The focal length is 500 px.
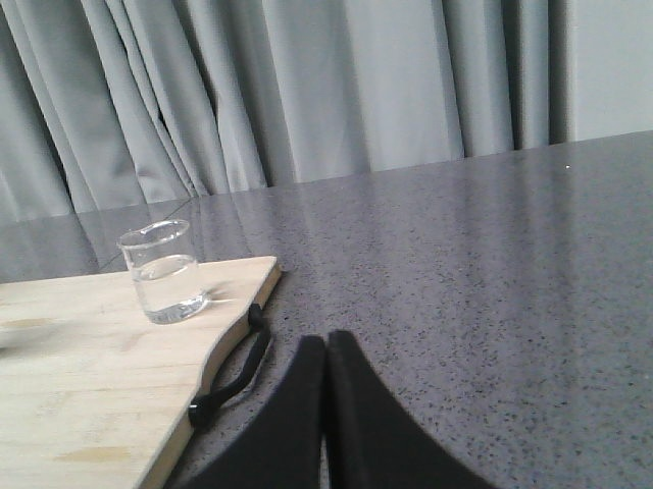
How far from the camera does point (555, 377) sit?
252 millimetres

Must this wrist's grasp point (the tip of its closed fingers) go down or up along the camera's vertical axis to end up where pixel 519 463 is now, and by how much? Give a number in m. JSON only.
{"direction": "down", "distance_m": 0.063}

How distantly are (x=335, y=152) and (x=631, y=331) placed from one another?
0.523 m

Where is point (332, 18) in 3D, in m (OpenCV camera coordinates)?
(0.002, -0.295, 0.690)

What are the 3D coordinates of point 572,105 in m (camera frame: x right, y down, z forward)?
(0.324, -0.171, 0.673)

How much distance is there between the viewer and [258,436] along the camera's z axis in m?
0.074

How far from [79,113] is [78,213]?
167mm

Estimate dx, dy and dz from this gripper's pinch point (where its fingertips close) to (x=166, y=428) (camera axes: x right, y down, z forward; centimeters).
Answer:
(-7.8, 6.1, 12.1)

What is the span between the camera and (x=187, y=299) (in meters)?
0.346

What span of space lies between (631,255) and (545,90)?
38.7cm

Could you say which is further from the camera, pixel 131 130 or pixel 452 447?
pixel 131 130

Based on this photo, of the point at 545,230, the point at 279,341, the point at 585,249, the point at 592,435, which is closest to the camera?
the point at 592,435

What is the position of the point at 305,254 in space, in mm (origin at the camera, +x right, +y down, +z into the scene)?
(-24, 20, 475)

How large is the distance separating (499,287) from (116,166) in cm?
65.1

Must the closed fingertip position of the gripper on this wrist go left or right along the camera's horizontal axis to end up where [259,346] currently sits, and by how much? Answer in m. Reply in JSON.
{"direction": "left", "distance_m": 0.044}

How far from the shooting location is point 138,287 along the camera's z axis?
34.1 cm

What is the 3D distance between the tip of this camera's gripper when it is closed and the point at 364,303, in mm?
246

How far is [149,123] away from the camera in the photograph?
29.40 inches

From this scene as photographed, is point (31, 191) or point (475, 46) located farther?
point (31, 191)

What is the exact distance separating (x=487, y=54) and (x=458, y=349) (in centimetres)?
50.1

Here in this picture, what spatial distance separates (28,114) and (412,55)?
0.591 meters

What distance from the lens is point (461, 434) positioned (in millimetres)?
228

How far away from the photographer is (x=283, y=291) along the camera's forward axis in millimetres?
403

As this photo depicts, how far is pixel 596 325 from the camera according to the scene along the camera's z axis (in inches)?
11.31

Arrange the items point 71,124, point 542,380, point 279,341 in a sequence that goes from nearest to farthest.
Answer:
point 542,380 < point 279,341 < point 71,124

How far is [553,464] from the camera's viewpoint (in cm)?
20.5

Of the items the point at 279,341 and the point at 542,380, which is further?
the point at 279,341
